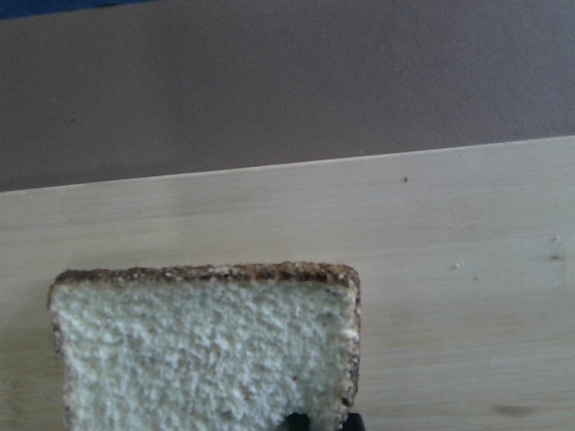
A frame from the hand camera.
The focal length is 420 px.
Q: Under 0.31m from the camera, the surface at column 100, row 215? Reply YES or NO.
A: YES
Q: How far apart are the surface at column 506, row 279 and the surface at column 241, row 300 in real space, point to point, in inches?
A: That's roughly 3.9in.
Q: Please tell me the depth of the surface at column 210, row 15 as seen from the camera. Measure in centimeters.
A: Roughly 17.2cm.
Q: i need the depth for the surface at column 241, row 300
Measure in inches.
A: It's about 5.0in away.
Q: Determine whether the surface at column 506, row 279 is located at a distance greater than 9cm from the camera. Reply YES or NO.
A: YES
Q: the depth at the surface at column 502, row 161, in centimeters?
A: Depth: 15.5cm.
